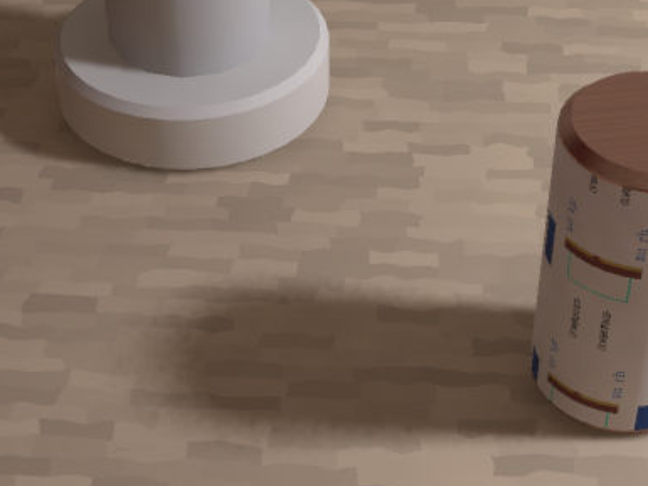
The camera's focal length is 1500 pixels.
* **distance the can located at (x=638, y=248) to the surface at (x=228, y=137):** 22.9 centimetres
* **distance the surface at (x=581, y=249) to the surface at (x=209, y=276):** 17.8 centimetres
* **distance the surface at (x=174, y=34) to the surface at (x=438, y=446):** 22.4 centimetres
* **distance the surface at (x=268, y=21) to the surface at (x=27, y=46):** 14.0 centimetres
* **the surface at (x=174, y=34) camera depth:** 65.5 centimetres
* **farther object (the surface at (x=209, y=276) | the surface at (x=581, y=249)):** the surface at (x=209, y=276)
